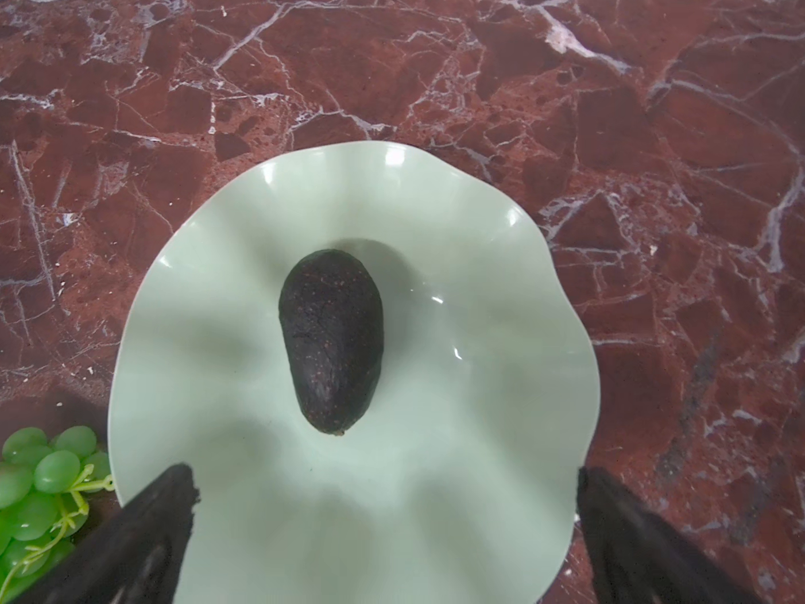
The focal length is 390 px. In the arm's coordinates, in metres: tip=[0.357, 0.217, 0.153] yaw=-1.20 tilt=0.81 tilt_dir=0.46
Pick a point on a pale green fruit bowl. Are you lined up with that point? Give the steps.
Pale green fruit bowl: pixel (422, 509)
Going straight down, the gripper lands at: (397, 440)
Offset right in the picture ≈ 0.012 m
Offset up in the picture ≈ -0.029 m
Picture right, in the arm's axes = (cos(yaw), sin(yaw)) = (cos(-1.20), sin(-1.20)) = (0.362, -0.932)
Picture up, in the arm's axes = (-sin(yaw), cos(yaw)) = (0.932, 0.362)
Move = offset right × picture right + offset up × picture up = 0.012 × (0.362, -0.932) + (-0.029) × (0.932, 0.362) = (-0.023, -0.022) m
Target = tip + move = (0.357, 0.217) + (-0.023, -0.022) = (0.334, 0.195) m
Length of the move = √((-0.023)² + (-0.022)²) = 0.032 m
Lined up (within 0.02 m)? 0.032 ≥ 0.02, so no
